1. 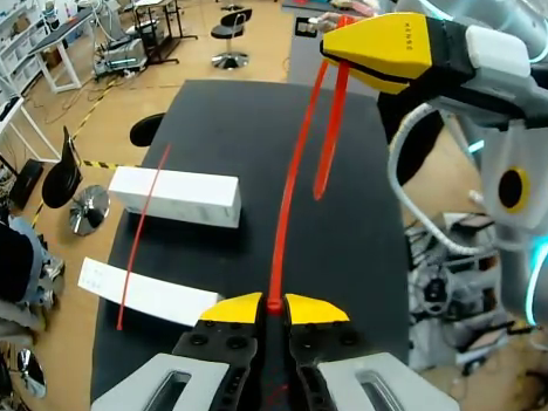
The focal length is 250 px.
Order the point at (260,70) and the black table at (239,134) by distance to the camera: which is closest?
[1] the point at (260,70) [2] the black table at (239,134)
[2] the black table at (239,134)
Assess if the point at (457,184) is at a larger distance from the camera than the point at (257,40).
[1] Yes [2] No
[2] No
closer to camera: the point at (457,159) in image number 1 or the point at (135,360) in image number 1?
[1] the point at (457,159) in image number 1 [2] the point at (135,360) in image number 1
[2] the point at (135,360) in image number 1
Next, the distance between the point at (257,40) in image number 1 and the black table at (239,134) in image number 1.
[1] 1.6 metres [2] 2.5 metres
[2] 2.5 metres
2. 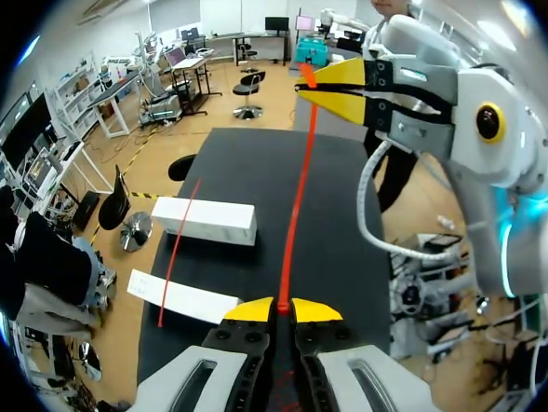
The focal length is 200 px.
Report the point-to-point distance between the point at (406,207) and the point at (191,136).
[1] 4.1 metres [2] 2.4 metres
[2] 2.4 metres
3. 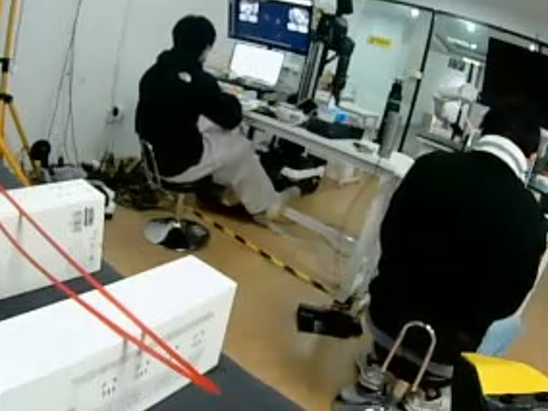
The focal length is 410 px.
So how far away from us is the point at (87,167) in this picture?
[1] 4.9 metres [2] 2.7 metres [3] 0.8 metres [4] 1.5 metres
[2] 2.7 metres
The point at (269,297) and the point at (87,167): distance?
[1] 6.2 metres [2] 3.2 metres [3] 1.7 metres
[3] 1.7 metres
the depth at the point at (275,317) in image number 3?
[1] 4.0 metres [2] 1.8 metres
[2] 1.8 metres
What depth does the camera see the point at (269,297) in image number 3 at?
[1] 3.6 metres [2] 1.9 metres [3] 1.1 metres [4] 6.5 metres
[2] 1.9 metres
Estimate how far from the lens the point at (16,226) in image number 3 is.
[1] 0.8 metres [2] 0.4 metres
[2] 0.4 metres
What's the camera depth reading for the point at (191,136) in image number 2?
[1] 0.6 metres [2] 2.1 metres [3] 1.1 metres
[2] 2.1 metres
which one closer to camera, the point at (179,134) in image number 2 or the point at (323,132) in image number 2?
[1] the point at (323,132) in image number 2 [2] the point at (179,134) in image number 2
[1] the point at (323,132) in image number 2
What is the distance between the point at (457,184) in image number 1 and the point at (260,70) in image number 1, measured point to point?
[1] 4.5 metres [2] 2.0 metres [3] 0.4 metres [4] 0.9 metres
[2] 2.0 metres
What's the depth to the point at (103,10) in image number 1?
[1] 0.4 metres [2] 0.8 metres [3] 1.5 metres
[3] 1.5 metres
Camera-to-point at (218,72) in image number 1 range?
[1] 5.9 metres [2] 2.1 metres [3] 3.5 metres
[2] 2.1 metres
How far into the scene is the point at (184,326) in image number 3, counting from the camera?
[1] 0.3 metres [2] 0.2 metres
[1] 0.3 metres
